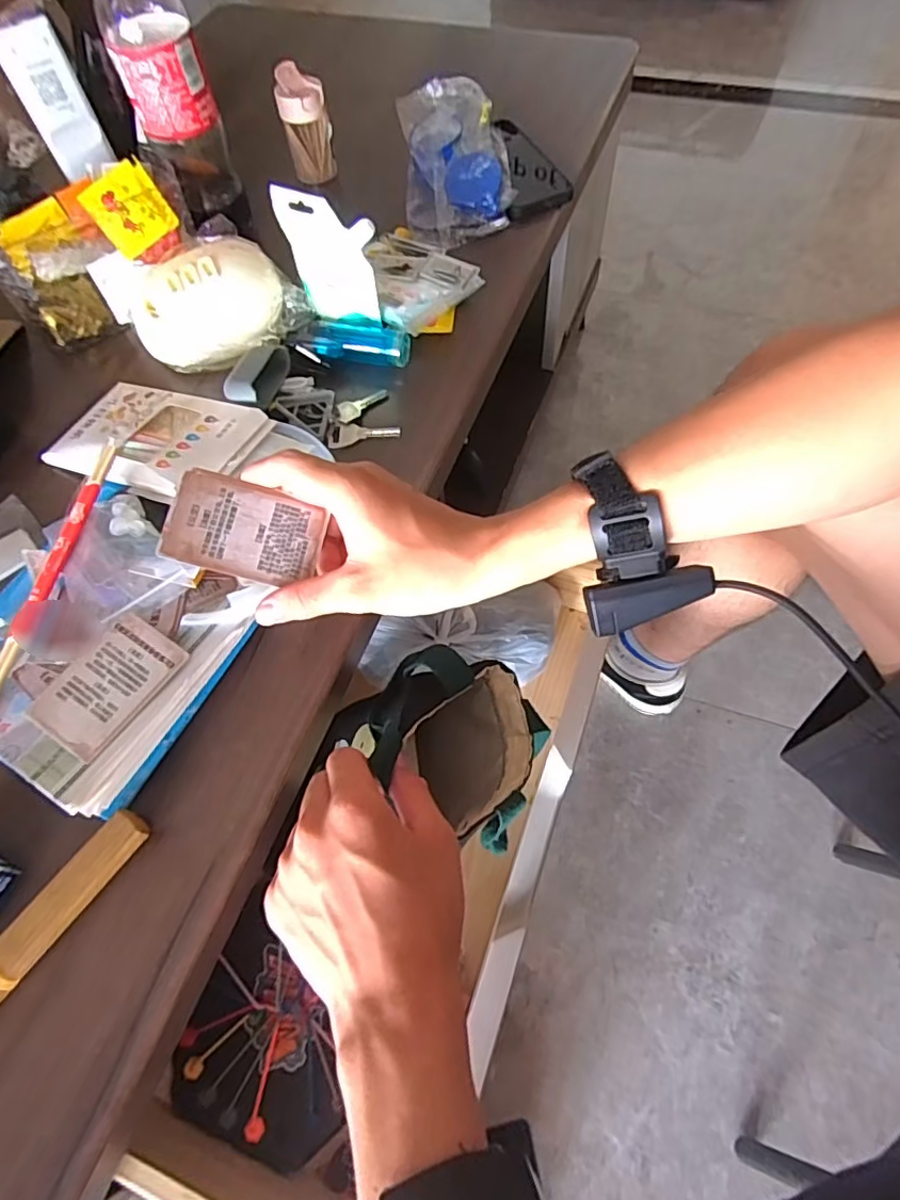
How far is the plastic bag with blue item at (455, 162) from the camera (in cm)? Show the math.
Opposite edges: (443, 77), (458, 246)
Physical size ~ 17.9 cm
Size in the image = sqrt((458 - 443)**2 + (246 - 77)**2) = 170 px
Focal length ~ 610 px
Depth = focal length * physical size / size in the image = 610 * 17.9 / 170 = 64.2 cm
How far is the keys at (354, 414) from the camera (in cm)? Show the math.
Opposite edges: (327, 443), (400, 428)
Physical size ~ 6.2 cm
Size in the image = sqrt((400 - 327)**2 + (443 - 428)**2) = 75 px
Depth = focal length * physical size / size in the image = 610 * 6.2 / 75 = 50.4 cm
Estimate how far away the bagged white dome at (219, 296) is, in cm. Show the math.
Opposite edges: (143, 347), (275, 264)
Physical size ~ 13.7 cm
Size in the image = sqrt((275 - 143)**2 + (347 - 264)**2) = 156 px
Depth = focal length * physical size / size in the image = 610 * 13.7 / 156 = 53.6 cm
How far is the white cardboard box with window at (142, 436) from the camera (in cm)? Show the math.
Opposite edges: (41, 456), (273, 424)
Physical size ~ 18.6 cm
Size in the image = sqrt((273 - 41)**2 + (456 - 424)**2) = 234 px
Depth = focal length * physical size / size in the image = 610 * 18.6 / 234 = 48.5 cm
